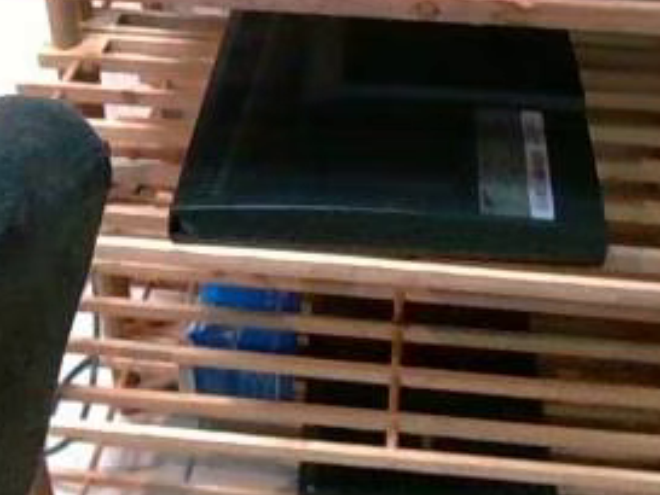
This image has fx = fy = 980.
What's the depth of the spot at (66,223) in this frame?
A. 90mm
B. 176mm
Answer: A. 90mm
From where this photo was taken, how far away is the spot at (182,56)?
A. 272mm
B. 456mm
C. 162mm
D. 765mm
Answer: D. 765mm
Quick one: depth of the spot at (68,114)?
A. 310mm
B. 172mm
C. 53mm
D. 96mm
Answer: D. 96mm
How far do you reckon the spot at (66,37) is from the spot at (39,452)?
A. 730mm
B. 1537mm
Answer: A. 730mm
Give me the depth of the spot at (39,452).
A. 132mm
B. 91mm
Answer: B. 91mm
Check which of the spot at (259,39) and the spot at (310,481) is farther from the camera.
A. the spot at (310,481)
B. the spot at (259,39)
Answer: A. the spot at (310,481)
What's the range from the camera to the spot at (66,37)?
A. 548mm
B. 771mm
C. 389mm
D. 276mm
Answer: B. 771mm
